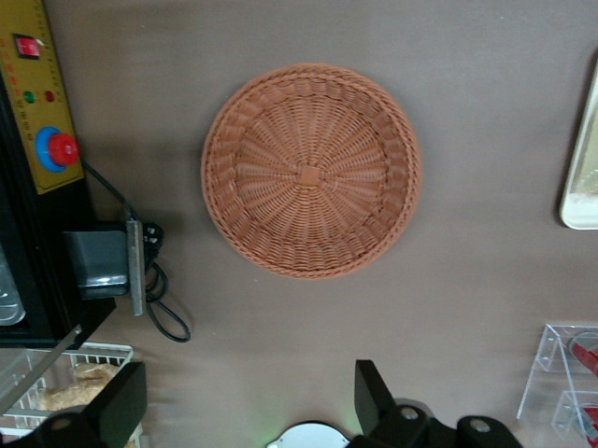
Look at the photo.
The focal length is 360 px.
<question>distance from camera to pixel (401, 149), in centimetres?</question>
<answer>47.6cm</answer>
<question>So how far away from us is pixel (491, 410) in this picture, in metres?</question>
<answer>0.680m</answer>
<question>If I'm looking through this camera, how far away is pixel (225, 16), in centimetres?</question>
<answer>46.7cm</answer>
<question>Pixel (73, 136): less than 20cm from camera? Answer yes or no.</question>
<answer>No</answer>
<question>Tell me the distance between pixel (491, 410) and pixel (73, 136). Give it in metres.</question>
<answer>0.847m</answer>
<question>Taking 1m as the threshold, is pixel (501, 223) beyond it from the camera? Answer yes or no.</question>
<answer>No</answer>
